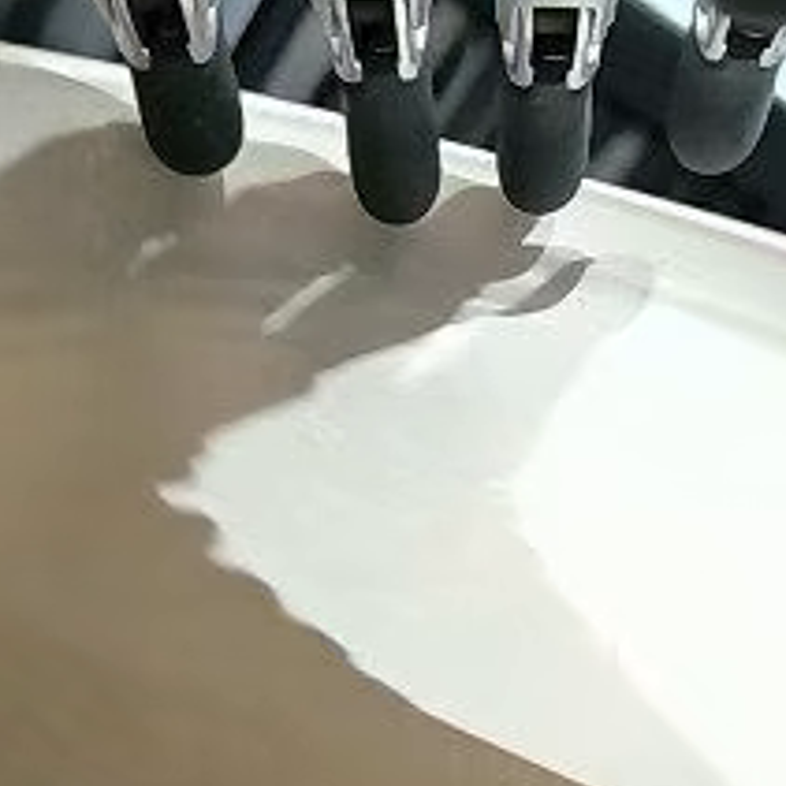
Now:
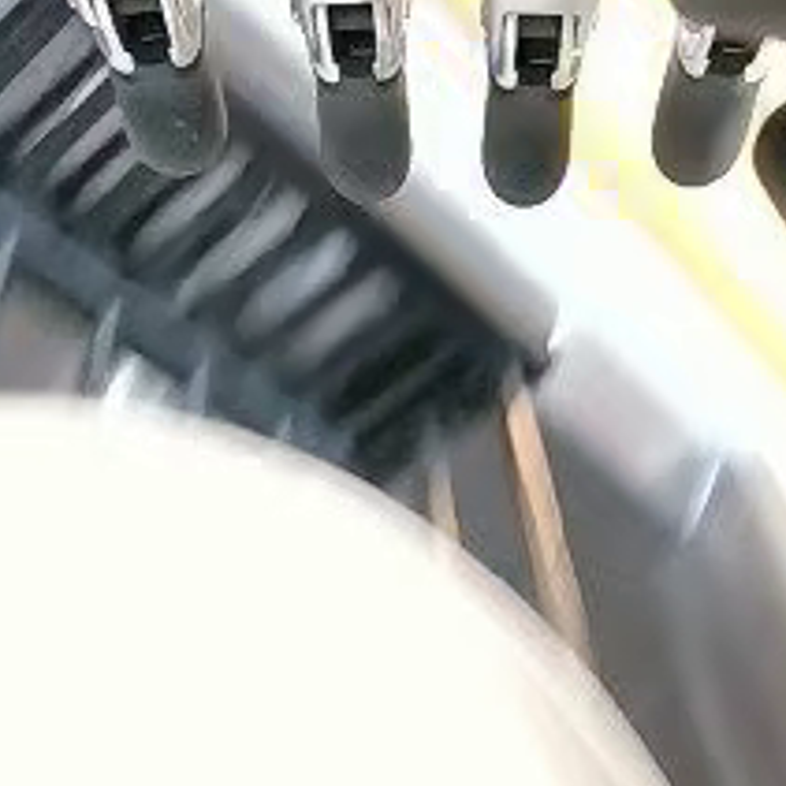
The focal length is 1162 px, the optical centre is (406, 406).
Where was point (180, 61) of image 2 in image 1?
on the gripper
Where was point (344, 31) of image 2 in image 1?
on the gripper
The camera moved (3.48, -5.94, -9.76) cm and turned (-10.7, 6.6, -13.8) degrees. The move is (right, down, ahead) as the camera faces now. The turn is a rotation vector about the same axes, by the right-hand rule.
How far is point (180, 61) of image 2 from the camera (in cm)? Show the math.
In image 1: it moves with the camera, so can't triangulate
Estimated depth ≈ 15.9 cm
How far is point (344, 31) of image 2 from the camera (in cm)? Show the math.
In image 1: it moves with the camera, so can't triangulate
Estimated depth ≈ 16.1 cm
